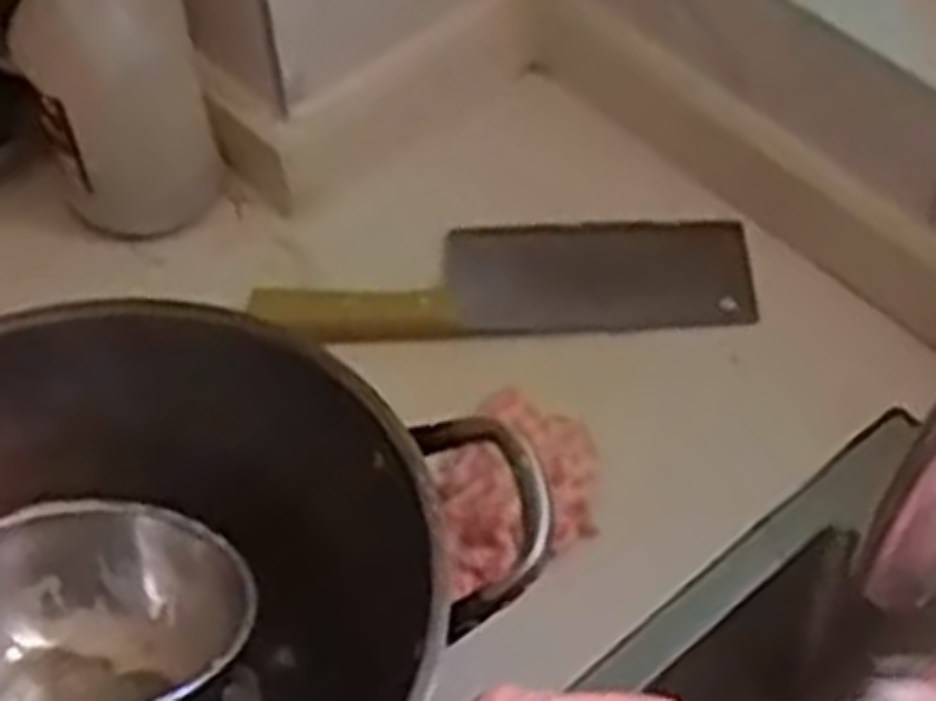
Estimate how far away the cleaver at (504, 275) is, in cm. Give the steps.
Edge pixels: (252, 294), (752, 271)
Physical size ≈ 27.5 cm
Size in the image = sqrt((752 - 252)^2 + (294 - 271)^2) = 501 px
Focal length ≈ 1540 px
Depth = focal length * physical size / size in the image = 1540 * 27.5 / 501 = 84.5 cm
